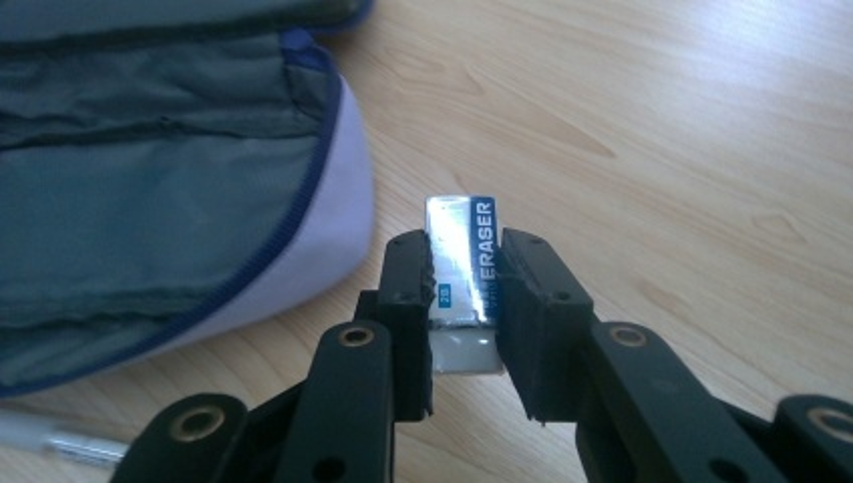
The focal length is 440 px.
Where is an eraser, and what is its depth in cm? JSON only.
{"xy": [463, 264], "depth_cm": 9.2}
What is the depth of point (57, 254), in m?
0.18
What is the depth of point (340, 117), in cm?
16.5
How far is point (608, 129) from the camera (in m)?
0.21
